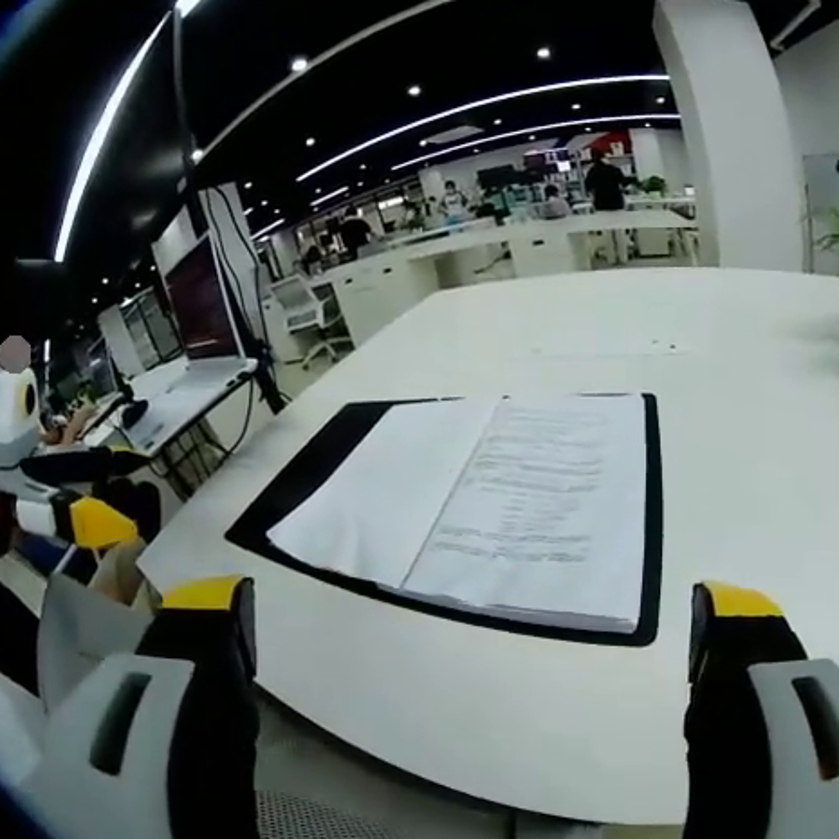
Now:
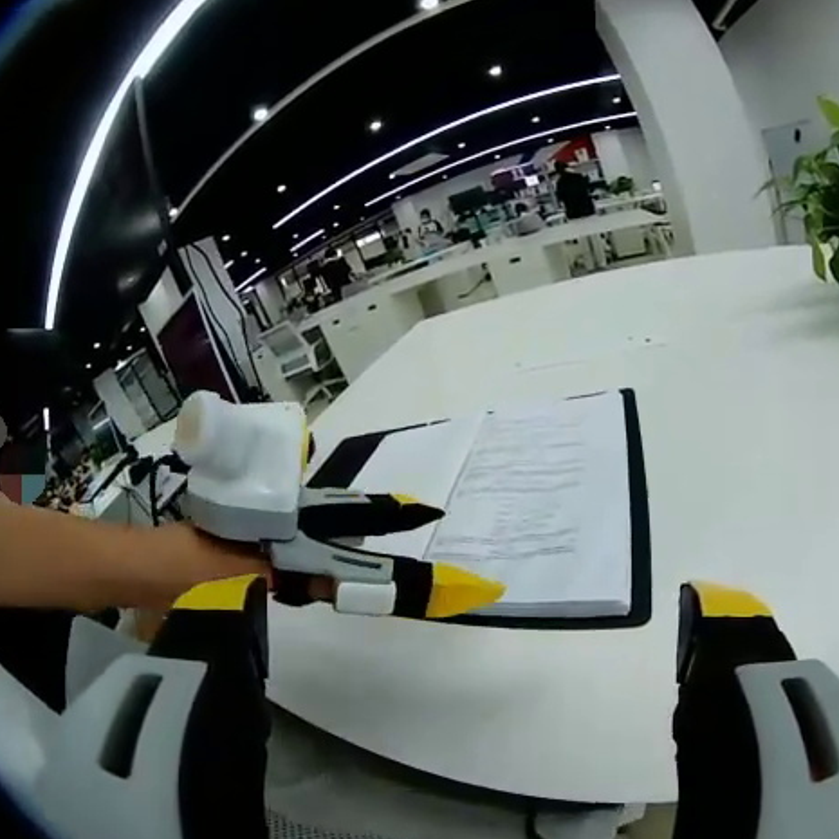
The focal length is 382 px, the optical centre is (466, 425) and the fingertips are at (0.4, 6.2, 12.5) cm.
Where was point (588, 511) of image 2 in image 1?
[602, 519]
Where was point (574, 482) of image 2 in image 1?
[589, 486]
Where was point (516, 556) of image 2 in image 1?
[524, 557]
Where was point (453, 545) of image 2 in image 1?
[457, 536]
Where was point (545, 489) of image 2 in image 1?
[558, 490]
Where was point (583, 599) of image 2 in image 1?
[590, 613]
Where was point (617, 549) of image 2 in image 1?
[629, 564]
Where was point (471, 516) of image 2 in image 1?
[478, 508]
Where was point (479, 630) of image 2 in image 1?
[481, 631]
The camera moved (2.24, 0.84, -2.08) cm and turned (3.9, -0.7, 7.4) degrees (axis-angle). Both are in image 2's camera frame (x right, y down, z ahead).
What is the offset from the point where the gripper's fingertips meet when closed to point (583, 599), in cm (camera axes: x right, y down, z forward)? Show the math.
In image 1: (590, 613)
Lens distortion: too large to triangulate
Estimated depth ≈ 23.6 cm
Right of the camera ≈ 8.1 cm
Down from the camera ≈ 12.1 cm
From the fingertips = (right, down, depth) − fingertips = (8.1, 12.1, 23.6) − (0.4, 6.2, 12.5) = (7.7, 5.9, 11.1) cm
Between the fingers? no
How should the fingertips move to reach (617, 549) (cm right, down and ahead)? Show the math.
In image 1: (629, 564)
Lens distortion: too large to triangulate
Estimated depth ≈ 26.3 cm
Right of the camera ≈ 11.5 cm
Down from the camera ≈ 9.4 cm
From the fingertips = (right, down, depth) − fingertips = (11.5, 9.4, 26.3) − (0.4, 6.2, 12.5) = (11.1, 3.2, 13.8) cm
Between the fingers? no
